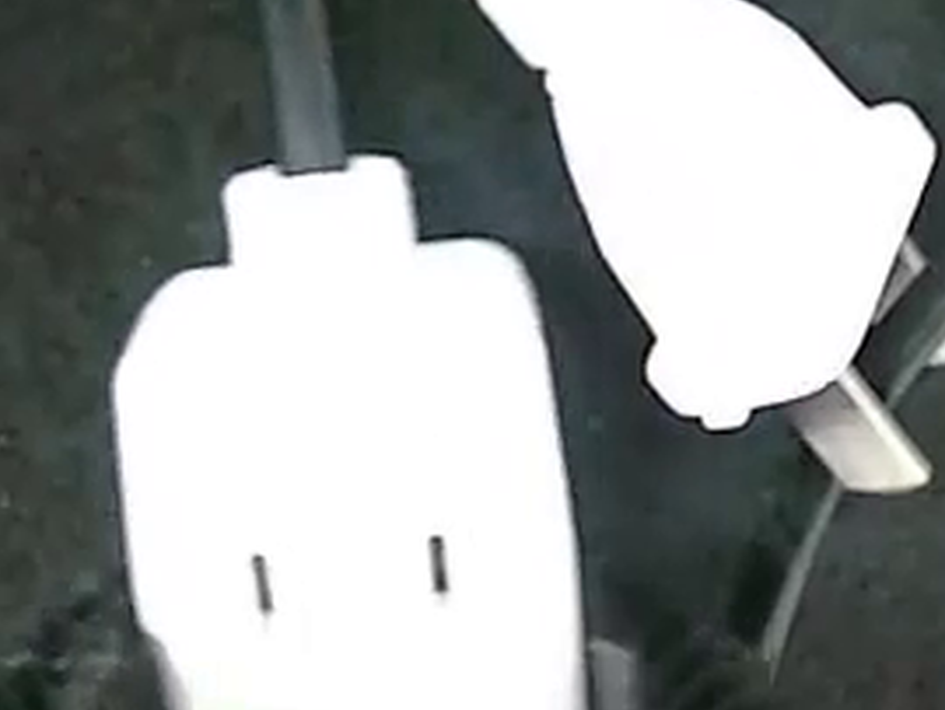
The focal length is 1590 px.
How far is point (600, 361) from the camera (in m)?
0.121
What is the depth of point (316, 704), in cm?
10.6
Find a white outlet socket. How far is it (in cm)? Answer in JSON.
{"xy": [348, 613], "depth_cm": 10.4}
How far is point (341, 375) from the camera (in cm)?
9.9
